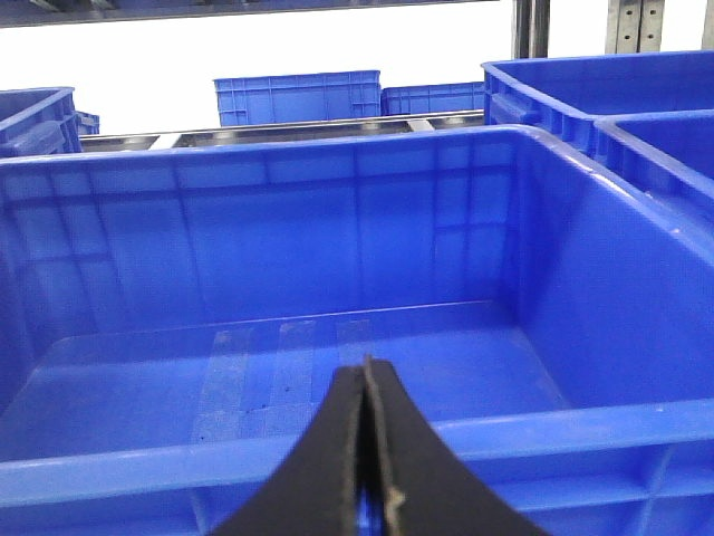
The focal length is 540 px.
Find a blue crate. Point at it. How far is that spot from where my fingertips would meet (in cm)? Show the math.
Where the fingertips would meet: at (364, 404), depth ≈ 11.7 cm
Blue crate: at (326, 95), depth ≈ 126.0 cm
Ahead = object depth - fingertip depth = 126.0 - 11.7 = 114.3 cm
Right of the fingertips ≈ -8.2 cm
Down from the fingertips ≈ -40.1 cm
Distance = sqrt(ahead^2 + right^2 + down^2) = sqrt(114.3^2 + (-8.2)^2 + (-40.1)^2) = 121.4 cm
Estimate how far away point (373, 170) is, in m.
0.419
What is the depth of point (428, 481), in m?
0.072
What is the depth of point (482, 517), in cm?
6.4
